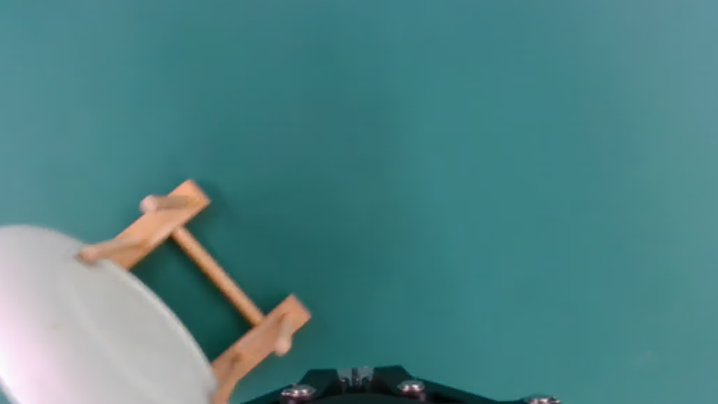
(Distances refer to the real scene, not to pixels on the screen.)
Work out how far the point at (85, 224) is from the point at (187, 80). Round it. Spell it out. thirteen centimetres
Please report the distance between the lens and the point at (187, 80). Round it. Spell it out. forty-seven centimetres
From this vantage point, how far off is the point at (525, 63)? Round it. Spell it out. forty-eight centimetres
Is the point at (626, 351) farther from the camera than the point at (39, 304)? yep
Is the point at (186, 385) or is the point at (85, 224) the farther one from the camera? the point at (85, 224)
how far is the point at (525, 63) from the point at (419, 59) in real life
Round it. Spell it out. eight centimetres
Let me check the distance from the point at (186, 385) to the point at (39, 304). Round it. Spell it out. ten centimetres
